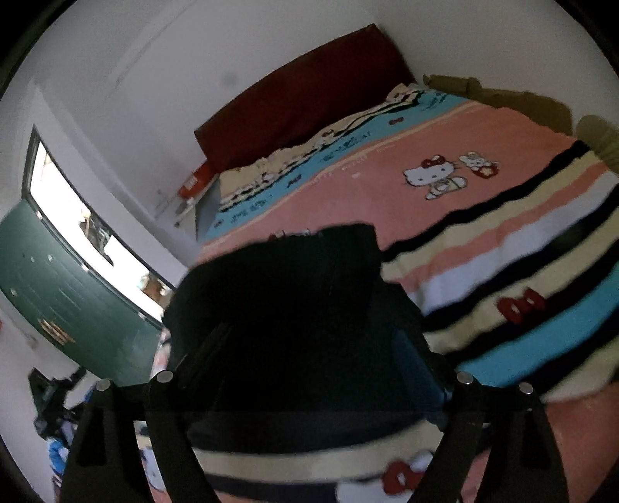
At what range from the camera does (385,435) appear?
222 mm

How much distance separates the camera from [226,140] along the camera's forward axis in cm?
136.1

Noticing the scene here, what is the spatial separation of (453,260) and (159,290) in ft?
10.369

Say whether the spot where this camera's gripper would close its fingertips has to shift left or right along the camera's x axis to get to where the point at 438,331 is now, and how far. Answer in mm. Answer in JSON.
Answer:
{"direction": "right", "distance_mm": 174}

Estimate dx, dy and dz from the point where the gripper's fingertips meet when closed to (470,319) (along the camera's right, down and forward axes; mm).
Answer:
(212, 41, 143)

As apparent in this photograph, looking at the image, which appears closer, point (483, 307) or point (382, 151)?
point (483, 307)

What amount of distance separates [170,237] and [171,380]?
5.021 ft

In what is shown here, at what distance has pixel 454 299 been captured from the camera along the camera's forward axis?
0.313 meters

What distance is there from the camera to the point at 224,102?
1272 mm

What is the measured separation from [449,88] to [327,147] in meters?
0.713

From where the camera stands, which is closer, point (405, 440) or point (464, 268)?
point (405, 440)

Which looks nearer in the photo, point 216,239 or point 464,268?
point 464,268

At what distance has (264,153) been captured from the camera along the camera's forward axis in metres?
1.405

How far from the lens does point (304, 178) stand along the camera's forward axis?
3.242 feet

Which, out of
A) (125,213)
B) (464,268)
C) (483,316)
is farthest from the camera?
(125,213)

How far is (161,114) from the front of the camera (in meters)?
1.244

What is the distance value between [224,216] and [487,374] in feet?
4.367

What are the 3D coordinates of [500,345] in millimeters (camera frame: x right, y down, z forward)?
(217, 96, 207)

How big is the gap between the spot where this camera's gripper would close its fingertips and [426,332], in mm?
248

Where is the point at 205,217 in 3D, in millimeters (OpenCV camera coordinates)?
(-751, -315, 1484)

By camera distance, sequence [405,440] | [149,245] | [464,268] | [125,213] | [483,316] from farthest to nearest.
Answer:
[149,245] > [125,213] > [464,268] > [483,316] > [405,440]

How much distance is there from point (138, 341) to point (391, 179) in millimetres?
2254

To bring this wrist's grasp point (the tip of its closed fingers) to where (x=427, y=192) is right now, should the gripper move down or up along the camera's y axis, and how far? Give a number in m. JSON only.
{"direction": "up", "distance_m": 0.205}

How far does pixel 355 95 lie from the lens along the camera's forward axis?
117.1 centimetres

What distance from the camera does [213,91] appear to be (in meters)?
1.208

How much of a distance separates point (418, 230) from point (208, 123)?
1.563 metres

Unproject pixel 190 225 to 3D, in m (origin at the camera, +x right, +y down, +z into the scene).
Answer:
(-0.825, -0.249, 1.410)
